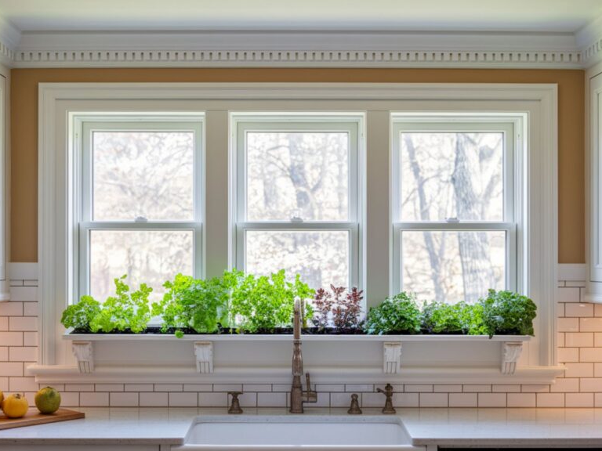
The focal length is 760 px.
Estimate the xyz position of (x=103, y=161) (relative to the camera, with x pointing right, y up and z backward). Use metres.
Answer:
(-0.85, 0.28, -3.30)

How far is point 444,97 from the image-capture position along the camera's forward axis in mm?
3183

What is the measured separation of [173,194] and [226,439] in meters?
1.06

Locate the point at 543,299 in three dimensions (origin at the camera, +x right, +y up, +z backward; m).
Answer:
(1.01, -0.31, -3.19)

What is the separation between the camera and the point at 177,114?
322 centimetres

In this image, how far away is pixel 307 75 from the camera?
3174 mm

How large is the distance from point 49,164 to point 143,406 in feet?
3.54

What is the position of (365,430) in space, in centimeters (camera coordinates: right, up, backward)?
(25, -80, -298)

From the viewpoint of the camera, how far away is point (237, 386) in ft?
10.4

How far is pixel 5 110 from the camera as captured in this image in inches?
123

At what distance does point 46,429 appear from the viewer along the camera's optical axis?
2730 mm

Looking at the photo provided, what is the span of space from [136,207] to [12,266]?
0.57 meters

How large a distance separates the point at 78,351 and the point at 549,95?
2.20 meters

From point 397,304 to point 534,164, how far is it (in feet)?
2.71

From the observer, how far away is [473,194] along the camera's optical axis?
3.33m

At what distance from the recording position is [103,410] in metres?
3.10

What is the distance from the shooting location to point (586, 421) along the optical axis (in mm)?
2916

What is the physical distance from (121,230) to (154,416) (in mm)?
812
